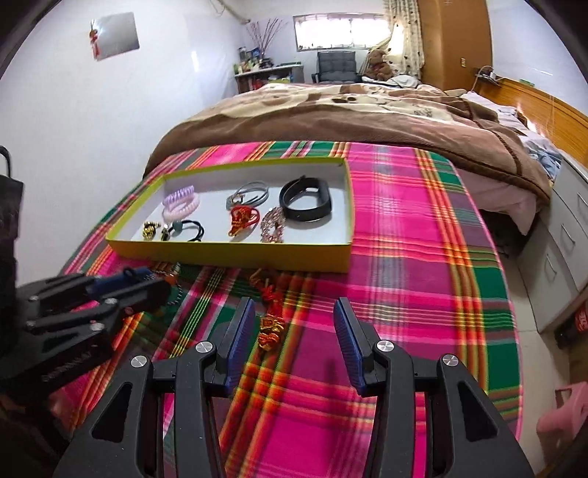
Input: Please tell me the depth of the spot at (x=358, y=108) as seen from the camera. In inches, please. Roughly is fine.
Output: 30 in
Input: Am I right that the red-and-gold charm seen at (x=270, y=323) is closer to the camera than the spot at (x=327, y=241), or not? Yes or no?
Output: yes
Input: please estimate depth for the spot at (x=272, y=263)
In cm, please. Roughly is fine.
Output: 18 cm
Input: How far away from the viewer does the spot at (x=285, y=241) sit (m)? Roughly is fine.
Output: 0.21 m
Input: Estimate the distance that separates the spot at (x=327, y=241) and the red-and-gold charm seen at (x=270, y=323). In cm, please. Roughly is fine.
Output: 9 cm
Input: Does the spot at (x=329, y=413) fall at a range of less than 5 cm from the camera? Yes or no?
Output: no
